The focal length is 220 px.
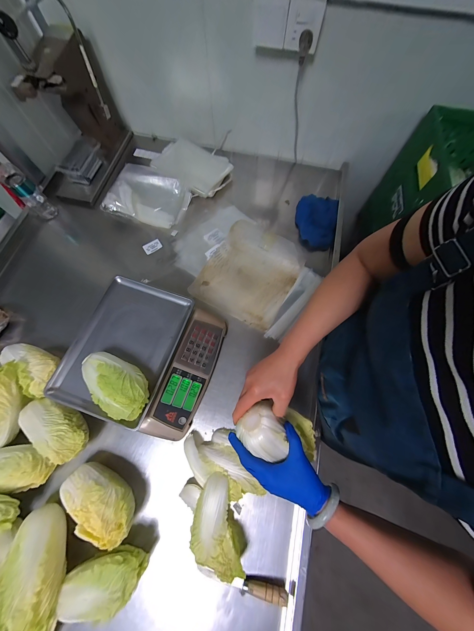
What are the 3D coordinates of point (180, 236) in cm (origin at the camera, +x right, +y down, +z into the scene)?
(-18.9, -26.4, 75.1)

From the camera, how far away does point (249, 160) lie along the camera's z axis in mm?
778

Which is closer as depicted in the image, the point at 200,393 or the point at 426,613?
the point at 426,613

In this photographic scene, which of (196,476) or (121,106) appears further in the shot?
(121,106)

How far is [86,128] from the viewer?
2.354 ft

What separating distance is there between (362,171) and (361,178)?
0.025 meters

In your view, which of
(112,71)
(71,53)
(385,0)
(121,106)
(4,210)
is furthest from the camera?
(4,210)

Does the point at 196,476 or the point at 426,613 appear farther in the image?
the point at 196,476

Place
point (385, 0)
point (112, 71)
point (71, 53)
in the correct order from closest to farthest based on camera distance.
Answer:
point (385, 0), point (71, 53), point (112, 71)

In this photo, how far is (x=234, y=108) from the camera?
2.193 feet

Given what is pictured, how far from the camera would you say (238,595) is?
1.548ft

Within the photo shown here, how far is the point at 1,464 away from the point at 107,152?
0.943 metres

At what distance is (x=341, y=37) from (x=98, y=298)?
124.7 centimetres

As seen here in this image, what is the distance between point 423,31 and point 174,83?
60.3cm

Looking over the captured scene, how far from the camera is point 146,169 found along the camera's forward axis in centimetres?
75.5

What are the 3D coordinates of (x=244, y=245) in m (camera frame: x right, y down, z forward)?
(0.025, -0.220, 0.703)

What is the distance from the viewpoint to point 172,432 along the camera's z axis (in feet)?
1.711

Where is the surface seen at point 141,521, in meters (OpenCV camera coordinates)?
(-0.212, 0.459, 0.497)

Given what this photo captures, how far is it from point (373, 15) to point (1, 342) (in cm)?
116.8

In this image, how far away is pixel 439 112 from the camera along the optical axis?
52.4cm

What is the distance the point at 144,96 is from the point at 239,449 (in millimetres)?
1017

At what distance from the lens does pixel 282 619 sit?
17.62 inches

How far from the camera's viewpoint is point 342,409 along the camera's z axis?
38.6 cm
